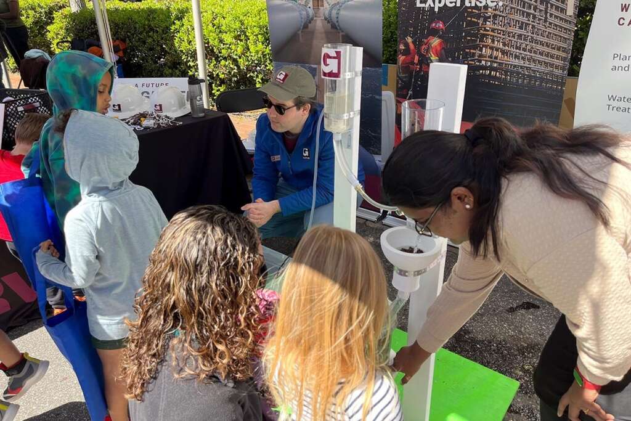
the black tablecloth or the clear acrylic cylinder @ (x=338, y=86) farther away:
The black tablecloth
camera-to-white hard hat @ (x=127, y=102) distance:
345 centimetres
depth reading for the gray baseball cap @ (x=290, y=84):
274 centimetres
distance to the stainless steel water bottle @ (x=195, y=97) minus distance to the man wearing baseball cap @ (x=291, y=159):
50 centimetres
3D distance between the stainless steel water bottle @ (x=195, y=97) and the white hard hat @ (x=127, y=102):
39 centimetres
